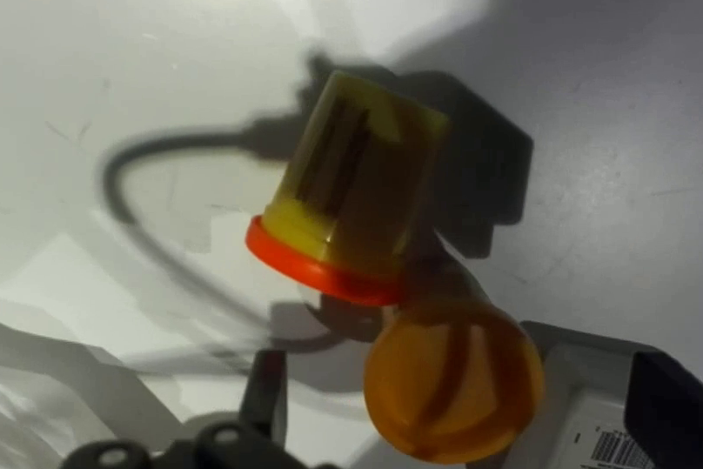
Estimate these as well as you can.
Tell me the distance from the camera to the orange-lidded cup. (Unit: centimetres) A rough figure will do. 19
Exceeds 2 cm in width: the orange-lidded cup? Yes.
